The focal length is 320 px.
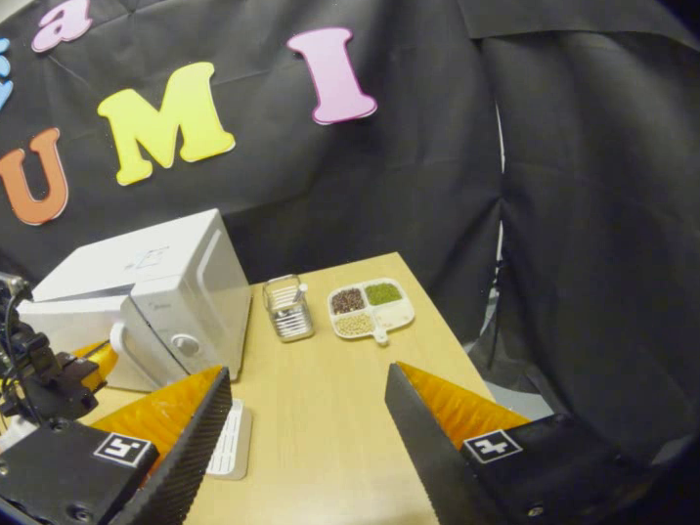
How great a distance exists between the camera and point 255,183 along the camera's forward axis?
2.519 ft

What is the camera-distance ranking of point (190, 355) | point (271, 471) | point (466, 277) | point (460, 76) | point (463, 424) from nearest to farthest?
point (463, 424)
point (271, 471)
point (190, 355)
point (460, 76)
point (466, 277)

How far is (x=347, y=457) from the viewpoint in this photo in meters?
0.349

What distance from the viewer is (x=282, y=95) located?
0.677 meters

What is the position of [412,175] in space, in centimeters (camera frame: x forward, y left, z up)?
(84.0, -18.1, 27.3)

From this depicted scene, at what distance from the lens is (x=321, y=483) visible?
311 millimetres

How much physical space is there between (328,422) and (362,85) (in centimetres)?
83.9

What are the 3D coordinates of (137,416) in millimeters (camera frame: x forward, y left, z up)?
(80, 73, -66)

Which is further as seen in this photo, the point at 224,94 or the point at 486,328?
the point at 486,328

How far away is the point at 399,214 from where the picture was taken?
88.8 cm

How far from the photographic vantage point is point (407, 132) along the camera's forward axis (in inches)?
30.75

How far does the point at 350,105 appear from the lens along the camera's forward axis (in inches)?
28.17

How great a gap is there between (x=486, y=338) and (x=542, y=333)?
1.258ft

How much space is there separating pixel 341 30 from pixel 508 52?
47.3cm

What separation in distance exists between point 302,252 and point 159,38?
0.836 metres

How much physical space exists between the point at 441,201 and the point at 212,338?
2.446 ft

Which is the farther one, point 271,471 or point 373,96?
point 373,96

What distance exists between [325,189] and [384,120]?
0.886ft

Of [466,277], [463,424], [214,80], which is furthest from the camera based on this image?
[466,277]

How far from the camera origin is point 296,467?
0.338 metres

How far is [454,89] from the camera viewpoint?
2.415ft

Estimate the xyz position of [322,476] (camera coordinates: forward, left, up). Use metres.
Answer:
(0.322, 0.021, -0.323)

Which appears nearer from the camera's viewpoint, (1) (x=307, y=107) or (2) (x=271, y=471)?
(2) (x=271, y=471)
